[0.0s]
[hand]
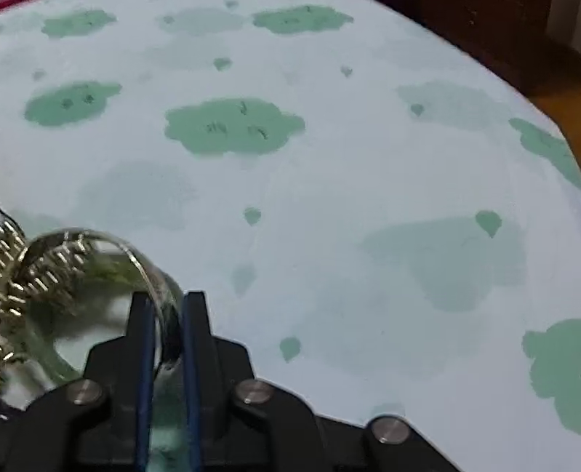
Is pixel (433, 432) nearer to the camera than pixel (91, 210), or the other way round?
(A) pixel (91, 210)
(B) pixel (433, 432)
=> B
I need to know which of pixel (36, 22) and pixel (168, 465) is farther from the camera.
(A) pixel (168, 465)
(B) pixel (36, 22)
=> B
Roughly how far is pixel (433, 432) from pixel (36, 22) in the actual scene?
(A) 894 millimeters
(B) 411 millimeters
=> B
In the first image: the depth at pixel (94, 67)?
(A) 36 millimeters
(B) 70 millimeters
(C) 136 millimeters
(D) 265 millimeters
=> D
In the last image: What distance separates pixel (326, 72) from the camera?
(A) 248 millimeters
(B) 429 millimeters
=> A
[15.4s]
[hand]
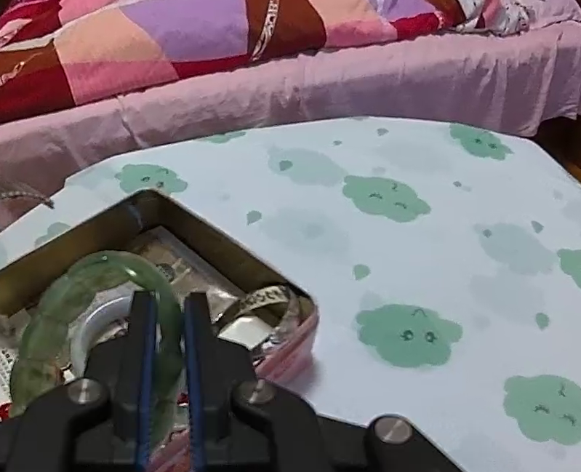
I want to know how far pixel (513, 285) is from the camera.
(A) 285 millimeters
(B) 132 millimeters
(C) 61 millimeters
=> A
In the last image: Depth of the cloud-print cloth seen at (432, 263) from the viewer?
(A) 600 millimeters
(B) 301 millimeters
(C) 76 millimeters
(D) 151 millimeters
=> B
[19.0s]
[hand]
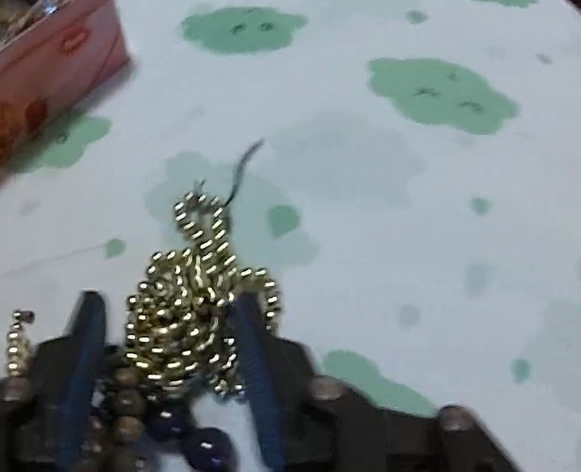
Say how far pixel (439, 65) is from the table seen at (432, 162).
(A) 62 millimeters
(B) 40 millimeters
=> A
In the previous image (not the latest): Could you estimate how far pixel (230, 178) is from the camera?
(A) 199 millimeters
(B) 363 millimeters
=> B
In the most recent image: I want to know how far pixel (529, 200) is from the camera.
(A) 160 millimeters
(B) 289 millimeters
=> A
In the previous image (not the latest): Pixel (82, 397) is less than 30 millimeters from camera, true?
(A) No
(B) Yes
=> A
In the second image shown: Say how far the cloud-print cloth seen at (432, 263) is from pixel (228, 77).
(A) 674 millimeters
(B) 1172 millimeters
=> A
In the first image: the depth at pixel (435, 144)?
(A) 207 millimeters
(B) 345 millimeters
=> A
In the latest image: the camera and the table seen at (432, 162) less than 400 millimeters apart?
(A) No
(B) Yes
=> B
